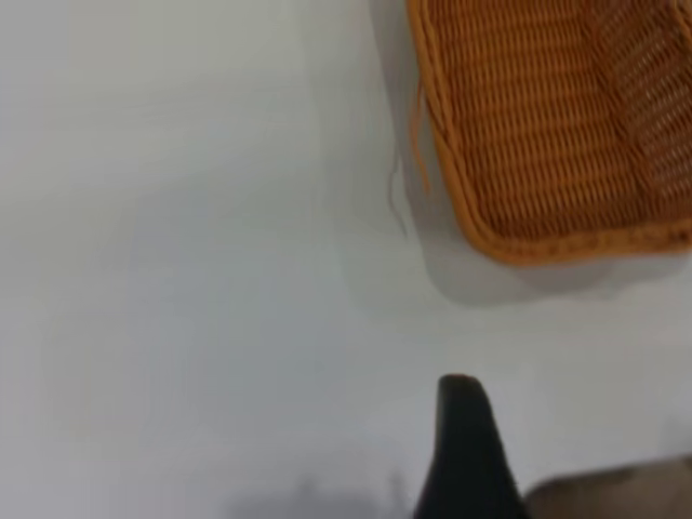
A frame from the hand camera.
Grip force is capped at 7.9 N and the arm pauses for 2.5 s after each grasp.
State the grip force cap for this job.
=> 7.9 N
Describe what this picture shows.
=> A brown woven basket sits at the upper right of a plain white surface, with a dark gripper finger and a blurry brownish object at the bottom edge.
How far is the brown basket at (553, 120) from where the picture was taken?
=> about 53.7 centimetres
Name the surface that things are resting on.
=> A smooth white surface
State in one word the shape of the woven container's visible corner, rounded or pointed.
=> Rounded
